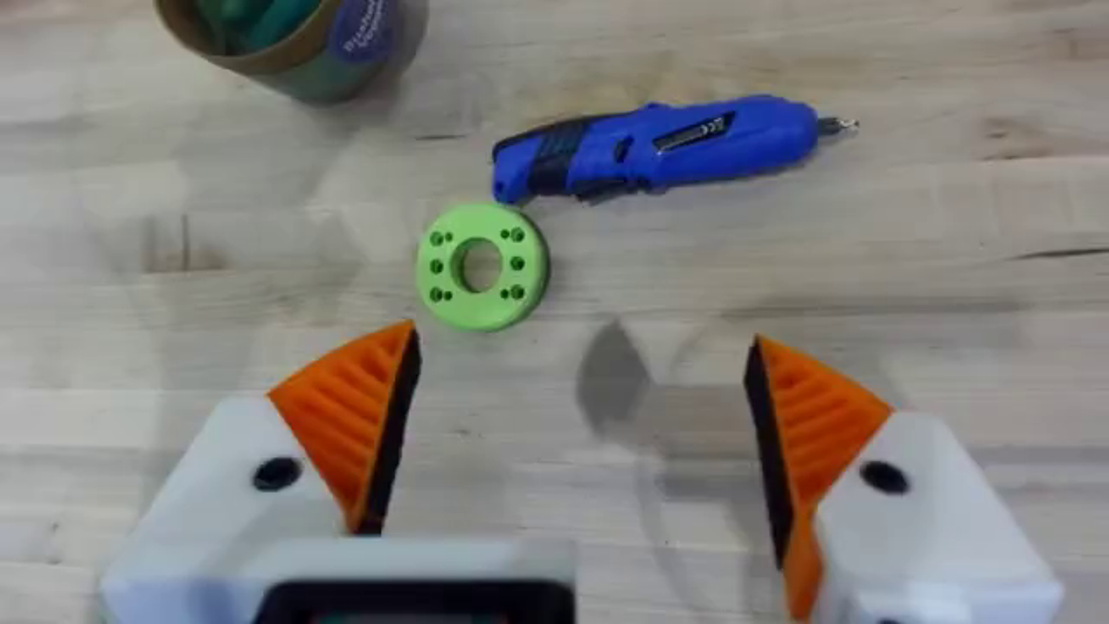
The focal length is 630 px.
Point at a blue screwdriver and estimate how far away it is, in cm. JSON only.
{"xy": [655, 148], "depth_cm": 38.4}
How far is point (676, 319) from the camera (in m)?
0.414
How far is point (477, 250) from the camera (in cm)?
44.4
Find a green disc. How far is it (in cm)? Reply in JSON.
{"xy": [487, 311], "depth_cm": 42.0}
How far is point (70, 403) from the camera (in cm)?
51.1
